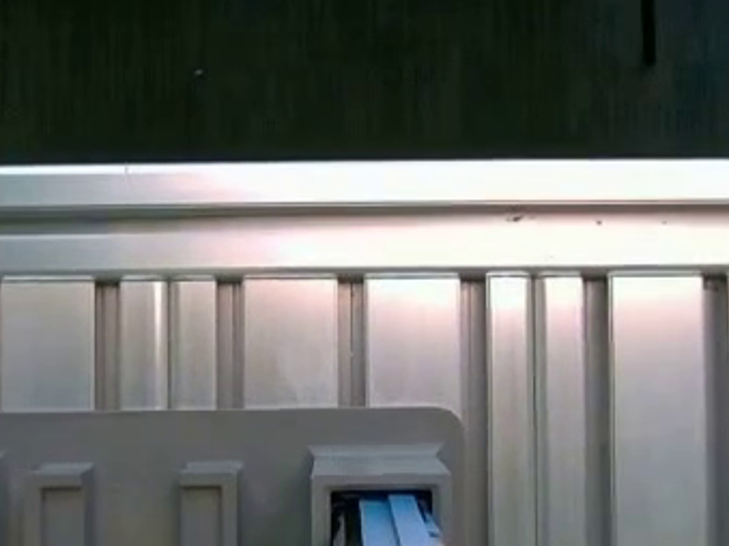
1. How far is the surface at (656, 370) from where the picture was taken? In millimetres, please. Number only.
276
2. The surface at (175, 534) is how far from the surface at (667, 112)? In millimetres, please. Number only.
1014
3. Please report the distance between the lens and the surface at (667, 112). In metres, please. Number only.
1.120
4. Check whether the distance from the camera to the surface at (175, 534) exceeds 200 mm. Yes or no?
Yes
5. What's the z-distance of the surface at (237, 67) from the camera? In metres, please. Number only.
1.102
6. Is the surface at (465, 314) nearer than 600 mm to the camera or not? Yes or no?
Yes
